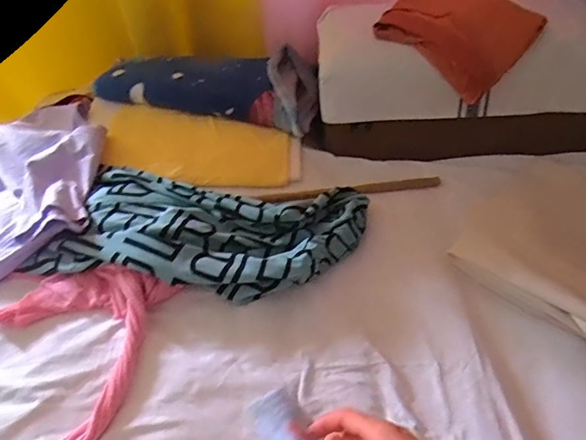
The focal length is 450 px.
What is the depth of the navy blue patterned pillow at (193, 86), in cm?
87.0
